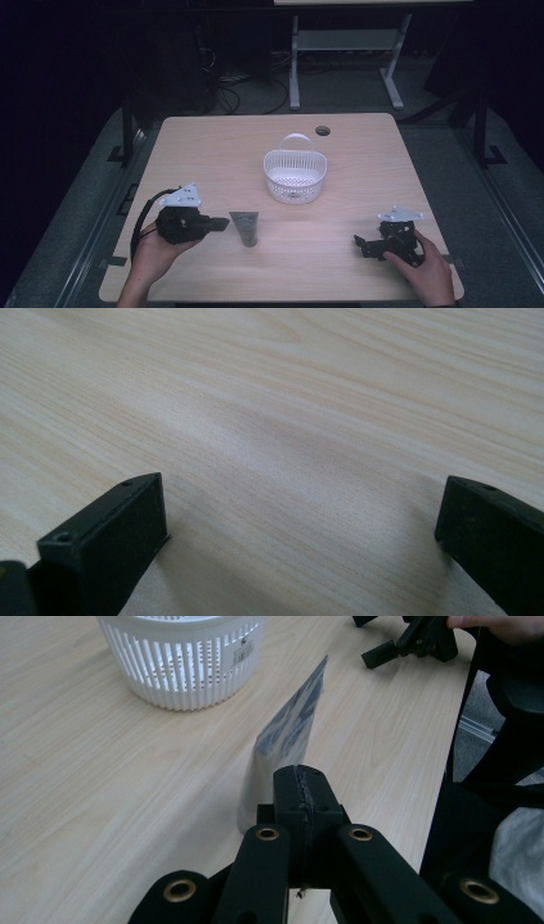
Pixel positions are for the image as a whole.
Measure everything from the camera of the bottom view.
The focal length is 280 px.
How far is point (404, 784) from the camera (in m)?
0.28
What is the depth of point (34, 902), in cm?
18.4
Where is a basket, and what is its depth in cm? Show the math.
Location: (186, 674)
Edge pixels: (118, 663), (254, 663)
Size in the image = 254 − 118 = 136 px
True size ≈ 12.7 cm
Distance from the camera = focal length × true size / size in the image = 280 × 12.7 / 136 = 26.1 cm
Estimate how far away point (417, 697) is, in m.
0.35
